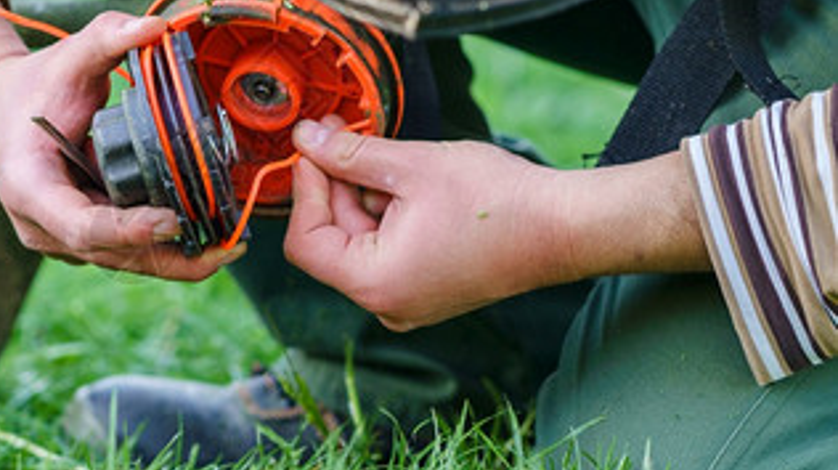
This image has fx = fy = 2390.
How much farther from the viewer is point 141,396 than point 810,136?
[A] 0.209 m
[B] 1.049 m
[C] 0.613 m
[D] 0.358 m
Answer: [D] 0.358 m
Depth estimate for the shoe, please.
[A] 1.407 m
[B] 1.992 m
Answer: [A] 1.407 m
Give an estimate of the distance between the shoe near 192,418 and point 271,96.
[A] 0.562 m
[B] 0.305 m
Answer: [B] 0.305 m
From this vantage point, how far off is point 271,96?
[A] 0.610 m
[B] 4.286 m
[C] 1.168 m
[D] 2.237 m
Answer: [C] 1.168 m
